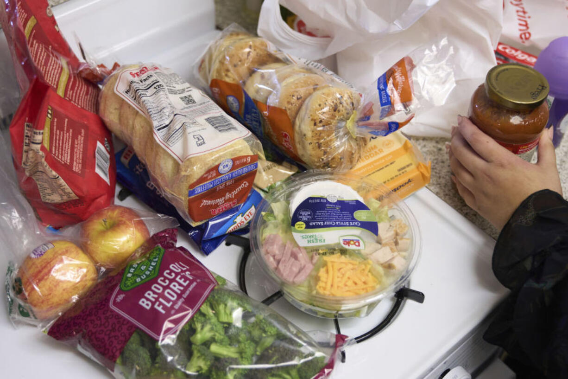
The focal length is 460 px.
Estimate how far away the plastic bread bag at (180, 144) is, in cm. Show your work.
Opposite edges: (119, 67), (244, 202)
Actual span ~ 29.3 cm
Apparent span = sqrt((244 - 119)**2 + (202 - 67)**2) = 184 px
Distance from the camera = focal length * actual span / apparent span = 460 * 29.3 / 184 = 73.2 cm
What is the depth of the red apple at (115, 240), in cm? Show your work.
Opposite edges: (88, 255), (137, 212)
Actual span ~ 10.2 cm
Apparent span = sqrt((137 - 88)**2 + (255 - 212)**2) = 65 px
Distance from the camera = focal length * actual span / apparent span = 460 * 10.2 / 65 = 72.2 cm
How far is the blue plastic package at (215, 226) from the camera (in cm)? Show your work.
Opposite edges: (115, 163), (256, 210)
Actual span ~ 26.1 cm
Apparent span = sqrt((256 - 115)**2 + (210 - 163)**2) = 149 px
Distance from the camera = focal length * actual span / apparent span = 460 * 26.1 / 149 = 80.6 cm
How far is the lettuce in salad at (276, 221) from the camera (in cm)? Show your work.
Opposite edges: (284, 201), (284, 240)
Actual span ~ 6.3 cm
Apparent span = 240 - 201 = 39 px
Distance from the camera = focal length * actual span / apparent span = 460 * 6.3 / 39 = 74.3 cm
